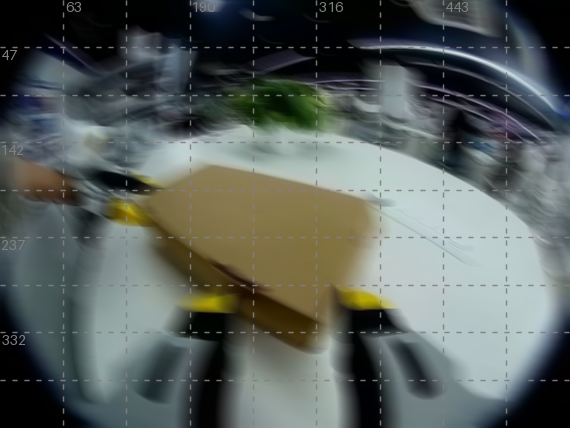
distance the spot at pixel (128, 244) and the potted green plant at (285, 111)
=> 583 mm
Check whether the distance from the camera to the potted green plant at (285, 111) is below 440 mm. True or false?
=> false
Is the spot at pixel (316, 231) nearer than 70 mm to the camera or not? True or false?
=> false
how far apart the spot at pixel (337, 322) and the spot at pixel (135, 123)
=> 6127 mm
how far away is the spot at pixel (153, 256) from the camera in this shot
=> 242 mm
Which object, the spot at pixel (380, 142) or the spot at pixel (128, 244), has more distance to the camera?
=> the spot at pixel (380, 142)
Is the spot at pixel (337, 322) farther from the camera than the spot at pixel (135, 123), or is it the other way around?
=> the spot at pixel (135, 123)
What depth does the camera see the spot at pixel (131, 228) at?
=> 302 mm
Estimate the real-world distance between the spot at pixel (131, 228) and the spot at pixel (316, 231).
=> 387 mm
